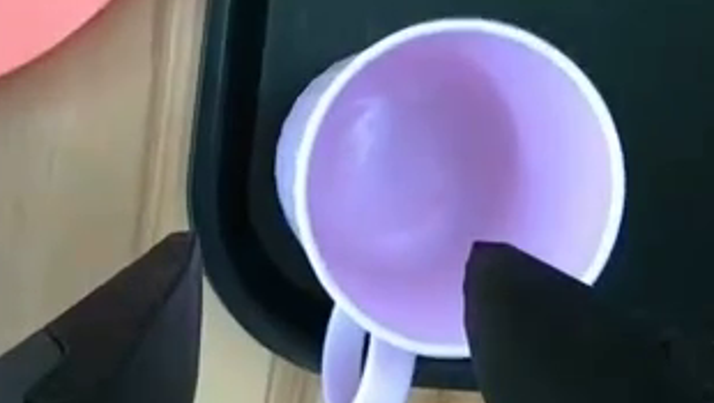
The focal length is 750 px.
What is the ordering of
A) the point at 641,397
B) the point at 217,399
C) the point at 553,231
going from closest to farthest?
1. the point at 641,397
2. the point at 553,231
3. the point at 217,399

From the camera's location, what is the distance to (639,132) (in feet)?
1.012

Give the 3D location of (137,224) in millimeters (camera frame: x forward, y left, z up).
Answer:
(275, 83, -9)

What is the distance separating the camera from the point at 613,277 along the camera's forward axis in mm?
314

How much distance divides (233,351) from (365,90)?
11.1 cm

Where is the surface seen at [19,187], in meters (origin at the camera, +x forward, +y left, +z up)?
(0.264, 0.125, 0.005)

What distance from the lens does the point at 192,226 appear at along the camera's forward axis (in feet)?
0.867

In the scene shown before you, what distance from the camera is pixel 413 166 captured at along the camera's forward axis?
284 mm

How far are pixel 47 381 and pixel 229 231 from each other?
0.677 feet

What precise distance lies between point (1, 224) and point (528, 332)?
0.759 feet

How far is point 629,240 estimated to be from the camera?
314 mm

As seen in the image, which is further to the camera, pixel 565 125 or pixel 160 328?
pixel 565 125

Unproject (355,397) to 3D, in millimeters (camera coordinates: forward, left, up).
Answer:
(211, 1, -53)

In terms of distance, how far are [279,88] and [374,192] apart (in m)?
0.053

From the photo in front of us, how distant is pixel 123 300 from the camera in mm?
80

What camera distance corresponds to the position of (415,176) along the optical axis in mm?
284

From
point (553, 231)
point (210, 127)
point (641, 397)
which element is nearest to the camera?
point (641, 397)

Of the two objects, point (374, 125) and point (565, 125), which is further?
point (374, 125)

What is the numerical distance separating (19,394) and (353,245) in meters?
0.222

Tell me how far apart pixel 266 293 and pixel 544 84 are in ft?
0.410

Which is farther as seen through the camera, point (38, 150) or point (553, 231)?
point (38, 150)

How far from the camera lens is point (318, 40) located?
0.914 ft

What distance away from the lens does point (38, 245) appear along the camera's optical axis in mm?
269
